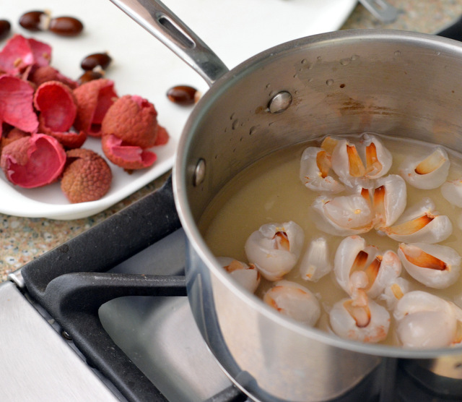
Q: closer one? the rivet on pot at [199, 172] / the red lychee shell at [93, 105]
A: The rivet on pot
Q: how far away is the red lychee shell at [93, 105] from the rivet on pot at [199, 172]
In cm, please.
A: Around 13 centimetres
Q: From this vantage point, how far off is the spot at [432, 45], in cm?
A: Around 44 centimetres
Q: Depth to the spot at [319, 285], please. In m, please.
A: Around 0.43 metres
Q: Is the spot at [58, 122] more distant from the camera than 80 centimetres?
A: Nope
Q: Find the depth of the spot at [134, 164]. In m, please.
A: Around 0.52 metres
